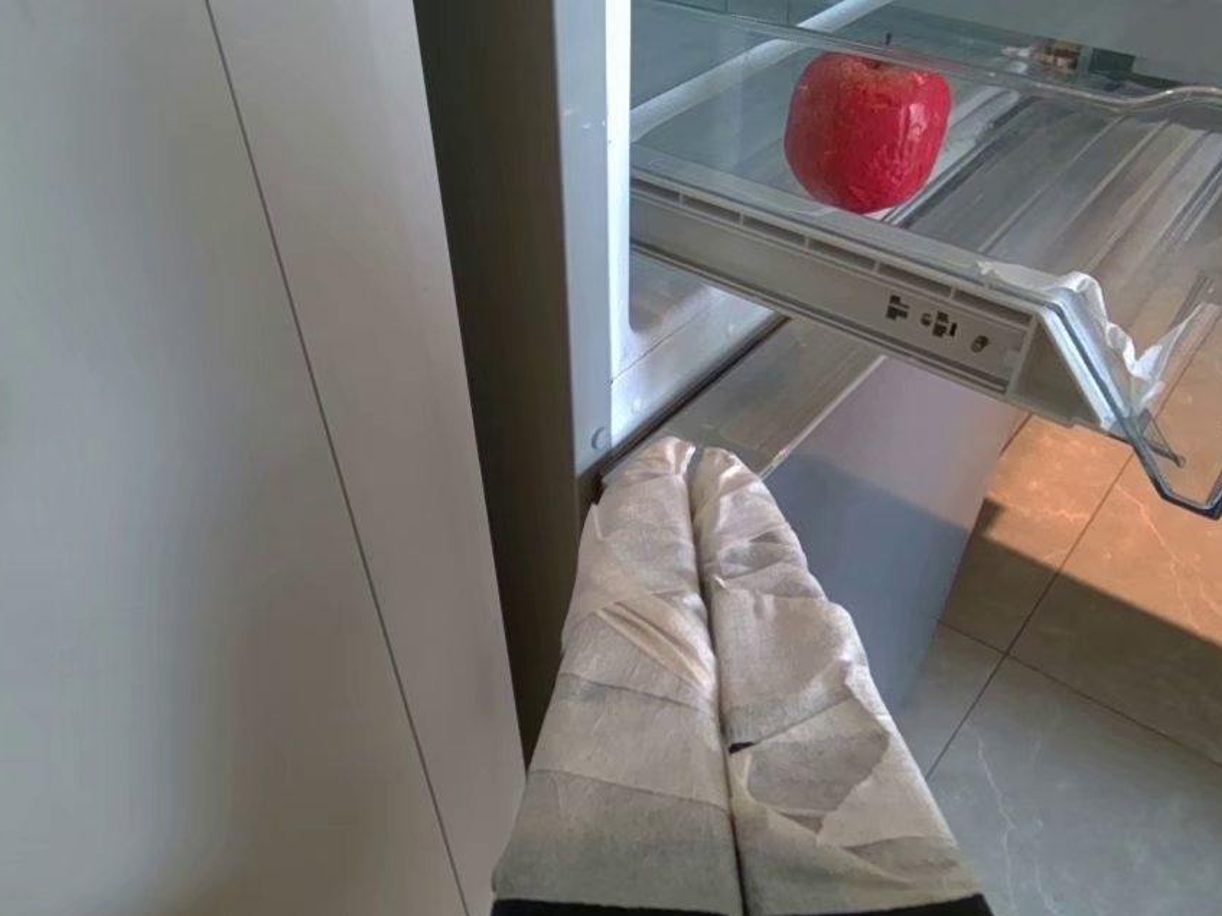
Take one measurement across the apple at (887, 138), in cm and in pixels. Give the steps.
Real size: about 7.7 cm
Opposite edges: (787, 120), (943, 148)
Apparent size = sqrt((943 - 787)^2 + (148 - 120)^2) = 158 px
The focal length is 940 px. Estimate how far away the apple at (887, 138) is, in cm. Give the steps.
Depth = focal length * real size / apparent size = 940 * 7.7 / 158 = 45.8 cm
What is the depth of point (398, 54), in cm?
25.3
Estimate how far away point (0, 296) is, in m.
0.20
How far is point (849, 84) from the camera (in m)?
0.42
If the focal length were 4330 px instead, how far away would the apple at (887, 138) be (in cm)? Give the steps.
Depth = focal length * real size / apparent size = 4330 * 7.7 / 158 = 211.0 cm
